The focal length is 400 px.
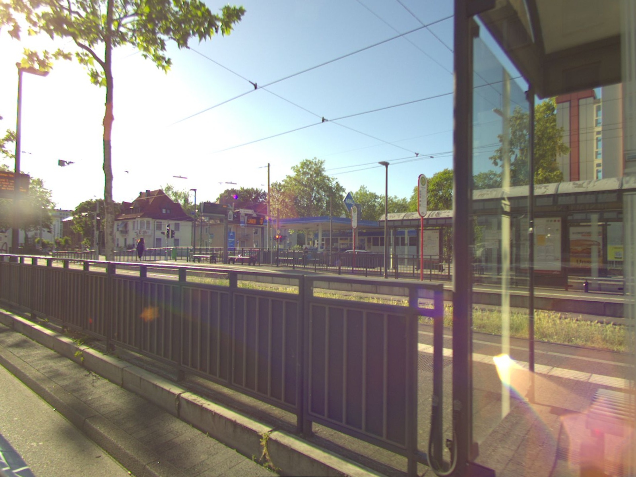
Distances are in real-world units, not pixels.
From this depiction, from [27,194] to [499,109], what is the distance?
15.0 meters

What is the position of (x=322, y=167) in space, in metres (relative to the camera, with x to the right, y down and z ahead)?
(0.87, -12.90, 74.39)

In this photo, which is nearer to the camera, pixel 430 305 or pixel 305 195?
pixel 430 305

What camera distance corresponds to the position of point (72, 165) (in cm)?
1889

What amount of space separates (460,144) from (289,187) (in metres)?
74.6

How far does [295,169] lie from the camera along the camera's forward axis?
246 ft

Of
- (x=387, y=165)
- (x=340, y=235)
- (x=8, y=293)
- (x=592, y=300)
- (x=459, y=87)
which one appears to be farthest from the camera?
(x=340, y=235)

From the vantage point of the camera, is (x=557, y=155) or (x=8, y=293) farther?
(x=557, y=155)

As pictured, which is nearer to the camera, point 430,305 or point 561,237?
point 430,305

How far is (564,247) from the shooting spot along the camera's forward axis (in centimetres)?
1228

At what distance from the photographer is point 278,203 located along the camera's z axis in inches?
2687

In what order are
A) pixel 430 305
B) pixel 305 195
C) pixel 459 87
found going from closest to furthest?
1. pixel 459 87
2. pixel 430 305
3. pixel 305 195

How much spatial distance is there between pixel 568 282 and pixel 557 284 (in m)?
0.30

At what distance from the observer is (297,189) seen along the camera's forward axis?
68114 millimetres

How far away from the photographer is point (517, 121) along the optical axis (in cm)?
244

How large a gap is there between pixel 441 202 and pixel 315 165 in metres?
35.9

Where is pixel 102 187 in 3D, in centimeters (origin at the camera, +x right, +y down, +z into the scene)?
(-287, -66, 517)

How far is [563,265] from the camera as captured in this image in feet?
40.2

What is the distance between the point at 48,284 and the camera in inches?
216

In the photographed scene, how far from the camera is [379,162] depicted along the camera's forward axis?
15.9 m

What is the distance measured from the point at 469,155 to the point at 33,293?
658 centimetres

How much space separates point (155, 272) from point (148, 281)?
4.82 metres

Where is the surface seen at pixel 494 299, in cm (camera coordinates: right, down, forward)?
(468, 157, 1071)
